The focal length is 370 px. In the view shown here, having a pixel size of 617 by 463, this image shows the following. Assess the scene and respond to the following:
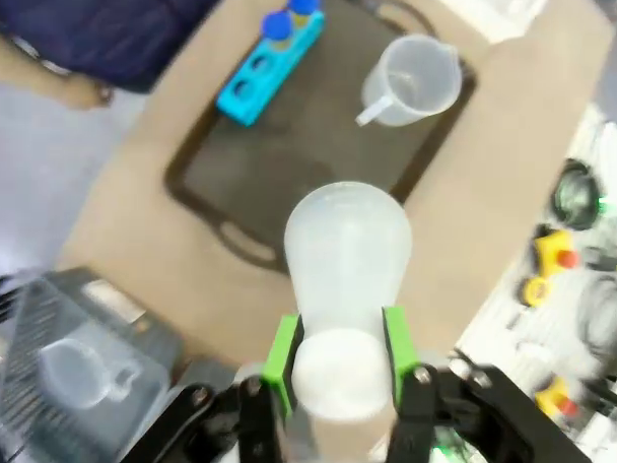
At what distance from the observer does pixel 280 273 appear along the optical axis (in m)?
0.507

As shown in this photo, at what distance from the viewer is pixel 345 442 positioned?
548mm

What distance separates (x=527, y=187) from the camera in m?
0.520

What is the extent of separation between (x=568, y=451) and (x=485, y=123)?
0.535 meters

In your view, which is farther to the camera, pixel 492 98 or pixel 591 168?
pixel 591 168

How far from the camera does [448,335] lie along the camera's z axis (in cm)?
54.0

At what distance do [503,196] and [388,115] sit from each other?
0.242 metres

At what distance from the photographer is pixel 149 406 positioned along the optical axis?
50.4 centimetres

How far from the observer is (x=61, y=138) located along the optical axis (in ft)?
4.277

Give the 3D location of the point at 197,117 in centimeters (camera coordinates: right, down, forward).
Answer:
(-15.2, -15.6, 47.2)

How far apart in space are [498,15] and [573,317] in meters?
0.703

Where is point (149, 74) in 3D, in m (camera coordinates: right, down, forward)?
(-0.278, -0.274, 0.564)

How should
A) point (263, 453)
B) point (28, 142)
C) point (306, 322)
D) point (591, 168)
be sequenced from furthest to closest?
point (28, 142), point (591, 168), point (306, 322), point (263, 453)

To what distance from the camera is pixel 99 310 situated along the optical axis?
40.5 centimetres

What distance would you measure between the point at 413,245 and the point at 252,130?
0.909 ft

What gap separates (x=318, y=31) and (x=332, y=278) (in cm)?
41.5

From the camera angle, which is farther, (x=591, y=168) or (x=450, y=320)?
(x=591, y=168)

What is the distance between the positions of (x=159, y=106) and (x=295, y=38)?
0.686 ft

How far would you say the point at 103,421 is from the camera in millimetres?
503

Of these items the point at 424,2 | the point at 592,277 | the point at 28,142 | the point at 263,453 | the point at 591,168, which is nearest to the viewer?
the point at 263,453

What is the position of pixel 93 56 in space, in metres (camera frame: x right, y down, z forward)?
(-0.321, -0.261, 0.441)

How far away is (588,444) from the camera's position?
631 mm

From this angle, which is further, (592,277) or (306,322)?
(592,277)
